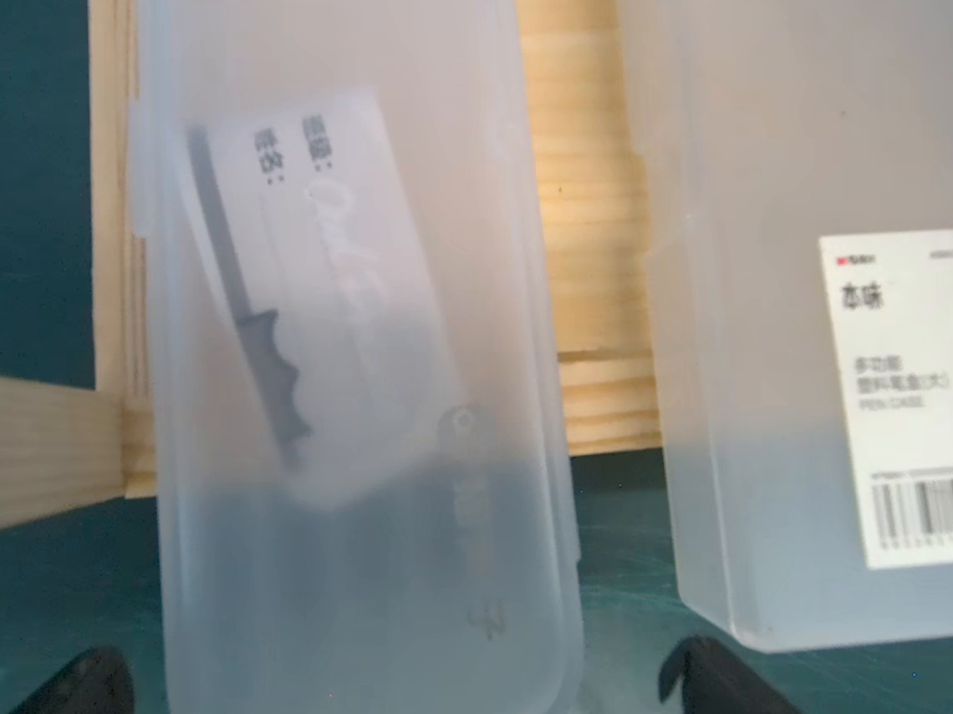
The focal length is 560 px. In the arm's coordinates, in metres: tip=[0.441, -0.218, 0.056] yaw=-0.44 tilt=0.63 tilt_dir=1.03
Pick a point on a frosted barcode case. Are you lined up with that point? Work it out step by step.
Frosted barcode case: pixel (884, 453)
Where the gripper would land if lowered vertically: (393, 574)
Gap right in the picture: about 0.083 m
Gap up in the picture: about 0.029 m
Picture right, in the arm's axes = (cos(yaw), sin(yaw)) = (cos(-0.44), sin(-0.44)) = (0.905, -0.426)
Picture up, in the arm's axes = (-sin(yaw), cos(yaw)) = (0.426, 0.905)
Move = gap right * picture right + gap up * picture up = 0.083 * (0.905, -0.426) + 0.029 * (0.426, 0.905) = (0.087, -0.009) m
Target = tip + move = (0.441, -0.218) + (0.087, -0.009) = (0.528, -0.227) m
Distance to move = sqrt(0.087^2 + (-0.009)^2) = 0.087 m
Lined up (within 0.02 m)? 0.087 >= 0.02, so no
